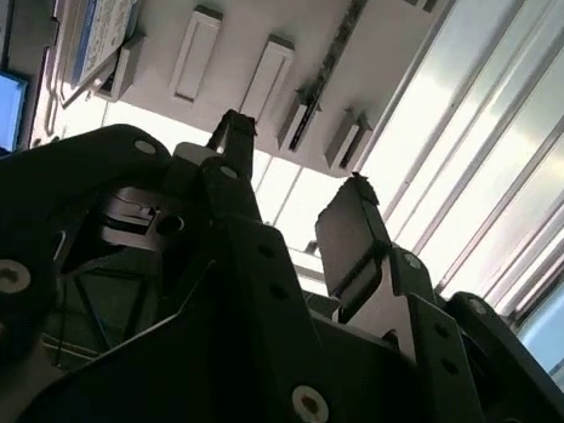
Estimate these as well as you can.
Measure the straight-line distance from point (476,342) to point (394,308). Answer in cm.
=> 2.1 centimetres.
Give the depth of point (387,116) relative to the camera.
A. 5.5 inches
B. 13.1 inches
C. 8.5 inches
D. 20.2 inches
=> B
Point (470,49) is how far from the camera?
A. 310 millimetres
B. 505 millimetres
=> A
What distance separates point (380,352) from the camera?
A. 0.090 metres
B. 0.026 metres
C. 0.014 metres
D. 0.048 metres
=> A
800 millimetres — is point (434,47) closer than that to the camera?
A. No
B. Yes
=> B
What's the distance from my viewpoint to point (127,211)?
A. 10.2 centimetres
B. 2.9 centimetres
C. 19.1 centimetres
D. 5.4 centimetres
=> A
